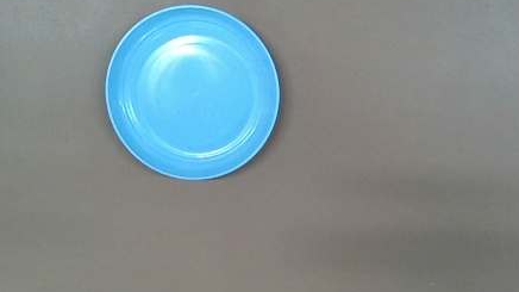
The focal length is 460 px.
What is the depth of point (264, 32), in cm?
53.7
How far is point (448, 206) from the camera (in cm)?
57.9
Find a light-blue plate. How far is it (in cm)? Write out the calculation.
Position in the image: (192, 80)
Edges: (192, 5), (192, 179)
Size in the image = 179 - 5 = 174 px
Physical size: about 20.0 cm
Depth = focal length * physical size / size in the image = 460 * 20.0 / 174 = 52.9 cm
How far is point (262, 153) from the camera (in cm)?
56.3
